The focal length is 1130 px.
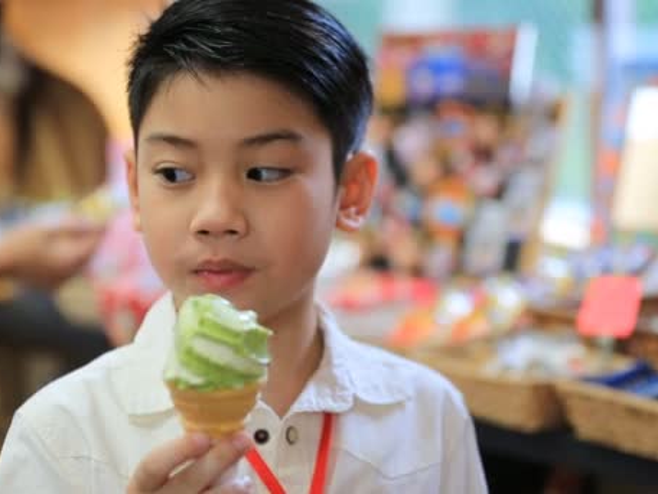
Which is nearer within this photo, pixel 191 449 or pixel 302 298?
pixel 191 449

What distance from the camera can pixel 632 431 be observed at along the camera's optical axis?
203 cm

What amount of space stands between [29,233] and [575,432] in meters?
1.34

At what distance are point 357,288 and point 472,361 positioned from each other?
0.84m

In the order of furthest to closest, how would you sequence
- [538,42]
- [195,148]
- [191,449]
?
[538,42]
[195,148]
[191,449]

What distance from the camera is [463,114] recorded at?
11.3 feet

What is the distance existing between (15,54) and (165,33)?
138 inches

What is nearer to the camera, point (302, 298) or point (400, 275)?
point (302, 298)

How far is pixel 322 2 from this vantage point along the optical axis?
15.2 feet

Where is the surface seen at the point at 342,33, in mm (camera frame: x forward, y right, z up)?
(1480, 18, 280)

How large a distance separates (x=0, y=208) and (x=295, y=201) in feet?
11.9

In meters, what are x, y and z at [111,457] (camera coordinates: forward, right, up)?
(1.40, -0.27, -0.26)

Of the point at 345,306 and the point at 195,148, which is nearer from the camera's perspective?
the point at 195,148

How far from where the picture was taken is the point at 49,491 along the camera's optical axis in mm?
1369

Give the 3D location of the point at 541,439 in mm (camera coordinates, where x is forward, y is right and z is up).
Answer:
(2228, 423, -383)

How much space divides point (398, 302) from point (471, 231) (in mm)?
384

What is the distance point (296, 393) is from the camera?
1.49m

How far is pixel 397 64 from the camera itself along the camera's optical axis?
3620 millimetres

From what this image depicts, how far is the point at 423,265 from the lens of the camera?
349 centimetres

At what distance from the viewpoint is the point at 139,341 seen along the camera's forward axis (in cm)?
149

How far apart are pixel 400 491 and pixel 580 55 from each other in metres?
2.35

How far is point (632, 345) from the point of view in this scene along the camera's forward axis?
8.26ft

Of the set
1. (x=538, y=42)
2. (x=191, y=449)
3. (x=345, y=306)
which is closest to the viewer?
(x=191, y=449)
